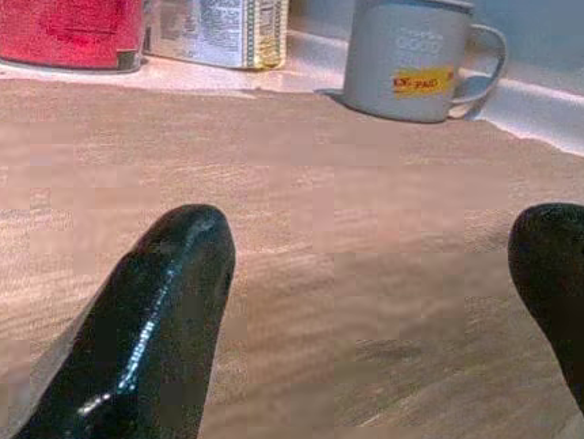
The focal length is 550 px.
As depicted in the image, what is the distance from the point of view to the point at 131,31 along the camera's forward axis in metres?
0.40

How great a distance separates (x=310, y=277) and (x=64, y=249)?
6.4 cm

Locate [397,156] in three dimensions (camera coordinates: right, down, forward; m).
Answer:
(0.053, -0.032, 0.271)

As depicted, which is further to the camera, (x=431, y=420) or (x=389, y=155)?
(x=389, y=155)

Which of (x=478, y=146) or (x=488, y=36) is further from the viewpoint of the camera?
(x=488, y=36)

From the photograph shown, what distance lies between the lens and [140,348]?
0.211 feet

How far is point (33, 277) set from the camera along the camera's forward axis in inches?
5.00

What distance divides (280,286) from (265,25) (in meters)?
0.40

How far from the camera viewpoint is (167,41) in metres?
0.51

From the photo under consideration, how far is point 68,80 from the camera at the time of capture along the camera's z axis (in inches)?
14.22

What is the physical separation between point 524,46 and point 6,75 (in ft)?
1.15

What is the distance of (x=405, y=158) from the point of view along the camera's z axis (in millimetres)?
270

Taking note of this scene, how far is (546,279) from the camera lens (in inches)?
3.51

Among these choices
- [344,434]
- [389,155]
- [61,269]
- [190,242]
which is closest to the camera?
[190,242]

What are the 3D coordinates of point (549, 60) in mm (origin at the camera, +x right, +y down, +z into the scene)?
(181, -112, 365)

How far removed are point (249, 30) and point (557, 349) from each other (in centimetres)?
44.4

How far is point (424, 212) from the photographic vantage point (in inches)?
7.85

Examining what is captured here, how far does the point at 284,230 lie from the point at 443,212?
0.07 m

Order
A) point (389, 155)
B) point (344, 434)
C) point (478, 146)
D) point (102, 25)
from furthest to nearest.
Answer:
point (102, 25), point (478, 146), point (389, 155), point (344, 434)

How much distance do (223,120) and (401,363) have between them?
0.16m

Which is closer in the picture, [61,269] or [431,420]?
[61,269]

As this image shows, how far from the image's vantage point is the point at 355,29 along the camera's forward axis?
1.205 feet

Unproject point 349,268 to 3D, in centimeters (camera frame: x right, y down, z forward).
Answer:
(1.8, 1.5, 16.6)
